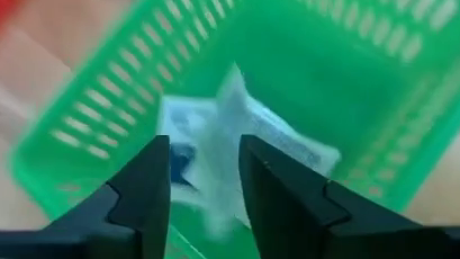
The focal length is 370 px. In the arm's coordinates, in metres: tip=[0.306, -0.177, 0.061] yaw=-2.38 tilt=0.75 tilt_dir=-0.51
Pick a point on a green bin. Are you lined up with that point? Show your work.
Green bin: pixel (371, 34)
Where the gripper would land if it went straight down: (237, 179)
Gap right in the picture: about 0.063 m
Gap up in the picture: about 0.060 m
Picture right, in the arm's axes = (cos(yaw), sin(yaw)) = (cos(-2.38), sin(-2.38)) = (-0.724, -0.690)
Picture up, in the arm's axes = (-sin(yaw), cos(yaw)) = (0.690, -0.724)
Move = gap right * picture right + gap up * picture up = 0.063 * (-0.724, -0.690) + 0.060 * (0.690, -0.724) = (-0.004, -0.087) m
New position = tip + move = (0.306, -0.177) + (-0.004, -0.087) = (0.302, -0.264) m
Length of the move = sqrt((-0.004)^2 + (-0.087)^2) = 0.087 m
Lined up (within 0.02 m)? 0.087 >= 0.02, so no
